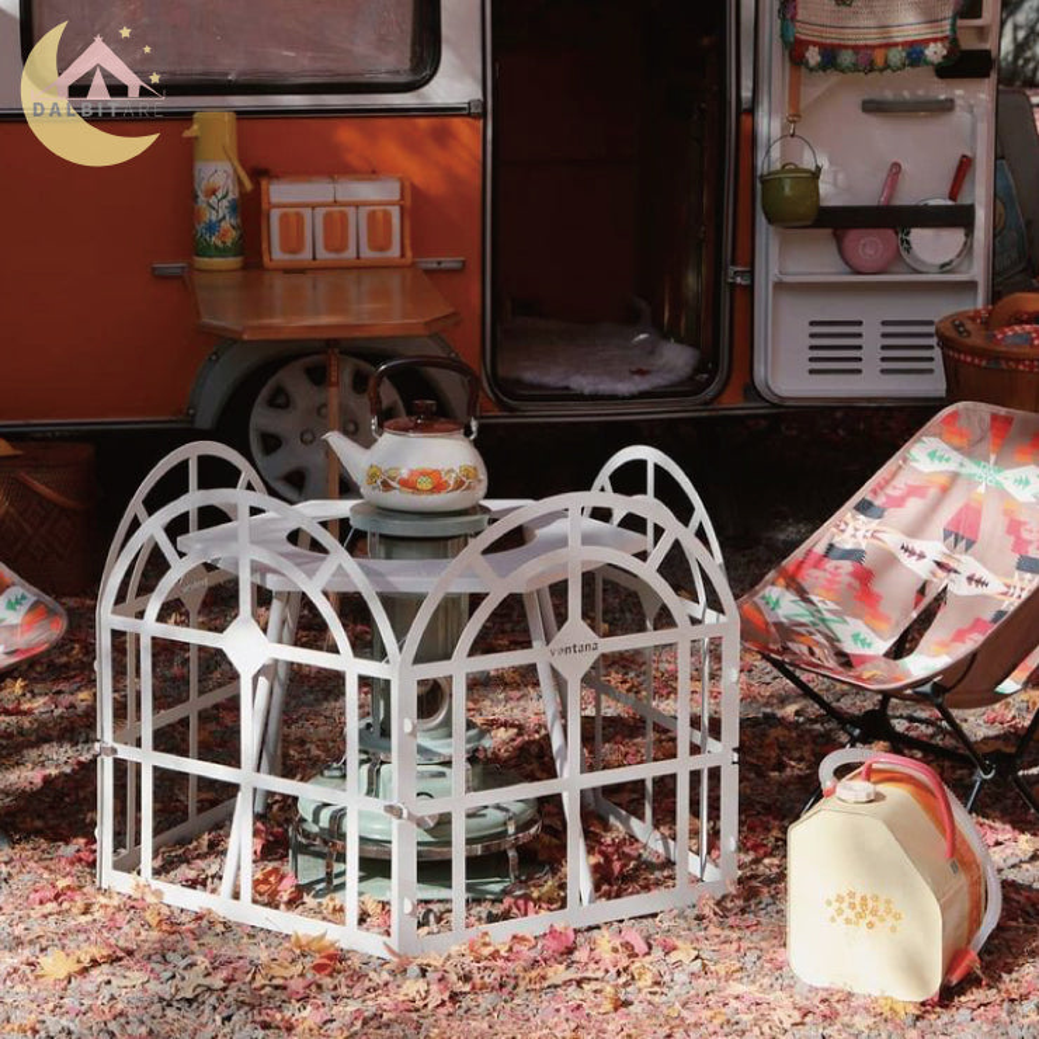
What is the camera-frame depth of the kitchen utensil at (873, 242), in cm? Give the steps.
Edges: (891, 163), (887, 271)
Real size across the line of sight ≈ 36.0 cm
Size in pixels = √((891 − 887)² + (271 − 163)²) = 108 px
Focal length ≈ 1870 px
Distance from the camera = focal length × real size / size in pixels = 1870 × 36.0 / 108 = 623.3 cm
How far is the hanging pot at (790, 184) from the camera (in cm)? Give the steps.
Edges: (792, 128), (789, 227)
Real size across the line of sight ≈ 32.0 cm
Size in pixels = √((792 − 789)² + (227 − 128)²) = 99 px
Distance from the camera = focal length × real size / size in pixels = 1870 × 32.0 / 99 = 604.4 cm
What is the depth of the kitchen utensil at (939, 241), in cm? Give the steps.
Edges: (972, 161), (900, 253)
Real size across the line of sight ≈ 39.1 cm
Size in pixels = √((972 − 900)² + (253 − 161)²) = 117 px
Distance from the camera = focal length × real size / size in pixels = 1870 × 39.1 / 117 = 624.9 cm
